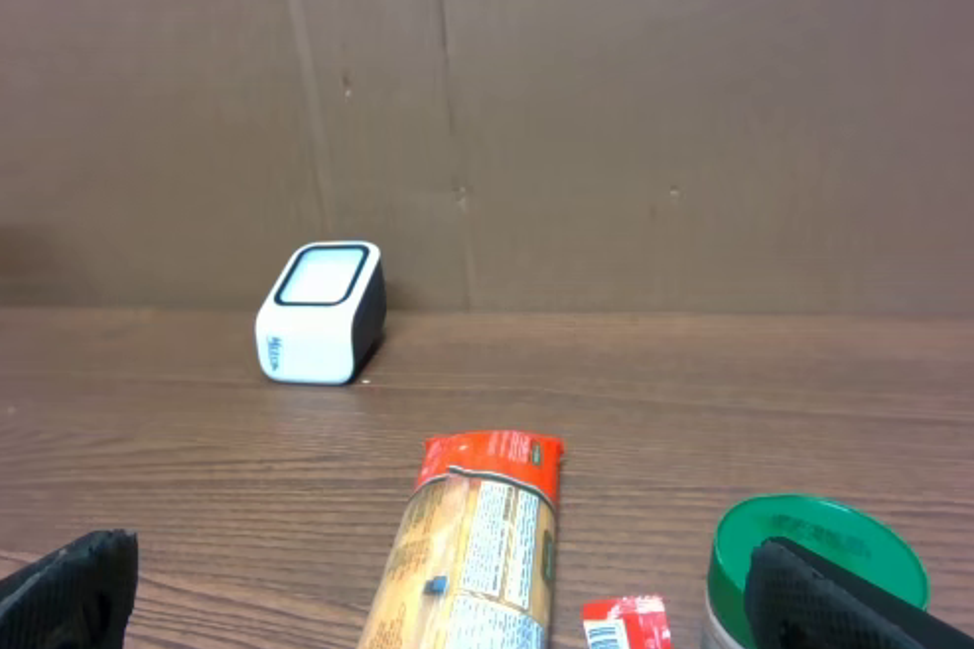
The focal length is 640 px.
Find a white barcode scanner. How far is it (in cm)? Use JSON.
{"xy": [324, 308], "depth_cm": 53.2}
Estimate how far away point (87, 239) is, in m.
0.770
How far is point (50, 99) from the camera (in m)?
0.698
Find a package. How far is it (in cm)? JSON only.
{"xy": [460, 608], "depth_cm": 27.4}
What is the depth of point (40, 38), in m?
0.669
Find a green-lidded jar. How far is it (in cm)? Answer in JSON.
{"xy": [829, 525], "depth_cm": 23.0}
